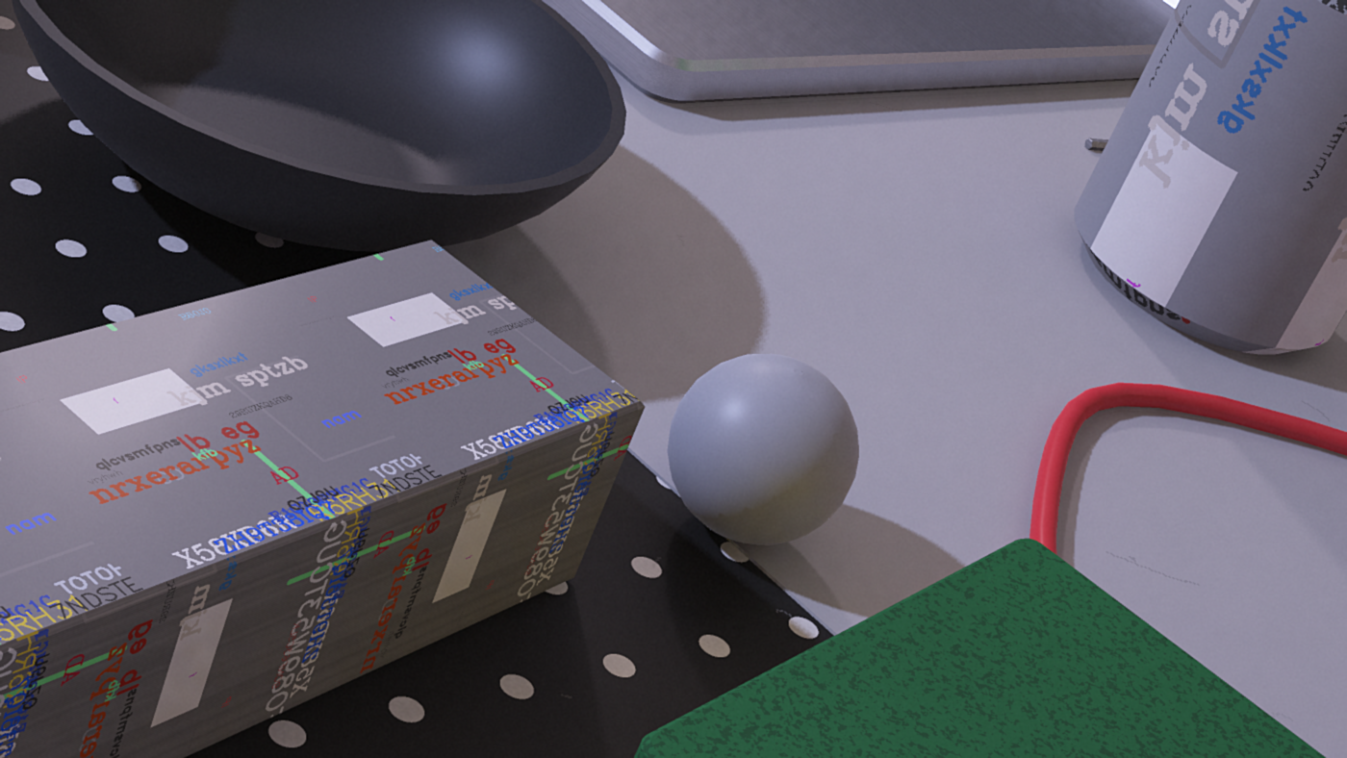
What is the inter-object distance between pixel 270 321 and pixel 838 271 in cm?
19.2

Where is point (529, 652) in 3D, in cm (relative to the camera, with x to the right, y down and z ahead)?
(-2.3, 4.3, 36.2)

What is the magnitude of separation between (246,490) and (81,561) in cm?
3.0

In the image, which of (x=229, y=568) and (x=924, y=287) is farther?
(x=924, y=287)

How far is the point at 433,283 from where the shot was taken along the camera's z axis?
1.218 feet

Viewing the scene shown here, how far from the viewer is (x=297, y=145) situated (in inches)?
18.23

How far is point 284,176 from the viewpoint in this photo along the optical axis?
0.40 meters

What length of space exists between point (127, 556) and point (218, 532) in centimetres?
1.4

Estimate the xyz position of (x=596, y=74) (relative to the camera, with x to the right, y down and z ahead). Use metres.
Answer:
(-0.016, -0.062, 0.473)

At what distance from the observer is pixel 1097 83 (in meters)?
0.67

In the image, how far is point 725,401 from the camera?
0.39 meters

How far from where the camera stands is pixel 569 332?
448mm

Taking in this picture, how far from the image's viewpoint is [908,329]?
1.637ft

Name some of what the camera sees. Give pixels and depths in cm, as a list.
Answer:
- bowl [339, 109]: 48.2 cm

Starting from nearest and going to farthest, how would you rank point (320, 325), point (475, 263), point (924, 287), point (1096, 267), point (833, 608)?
point (320, 325) < point (833, 608) < point (475, 263) < point (924, 287) < point (1096, 267)

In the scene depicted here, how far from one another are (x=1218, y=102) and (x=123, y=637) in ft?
1.04

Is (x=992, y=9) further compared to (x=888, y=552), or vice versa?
(x=992, y=9)

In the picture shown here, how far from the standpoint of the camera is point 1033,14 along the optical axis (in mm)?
664
